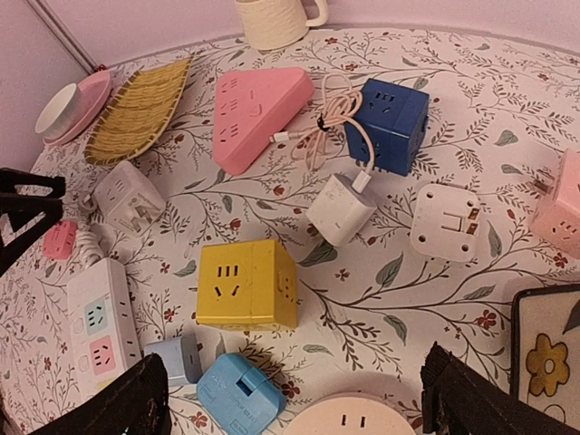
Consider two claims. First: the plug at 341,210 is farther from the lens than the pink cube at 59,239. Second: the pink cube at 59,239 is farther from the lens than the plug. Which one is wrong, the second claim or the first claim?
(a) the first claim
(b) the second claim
a
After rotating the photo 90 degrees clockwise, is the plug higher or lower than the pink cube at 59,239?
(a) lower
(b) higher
a
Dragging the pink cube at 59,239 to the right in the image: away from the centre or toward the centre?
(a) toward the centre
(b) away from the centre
a
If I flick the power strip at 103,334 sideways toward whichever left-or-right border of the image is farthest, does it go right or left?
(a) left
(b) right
b
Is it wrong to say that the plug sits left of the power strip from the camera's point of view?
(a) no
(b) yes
b
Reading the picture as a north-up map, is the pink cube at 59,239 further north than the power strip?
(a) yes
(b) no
a
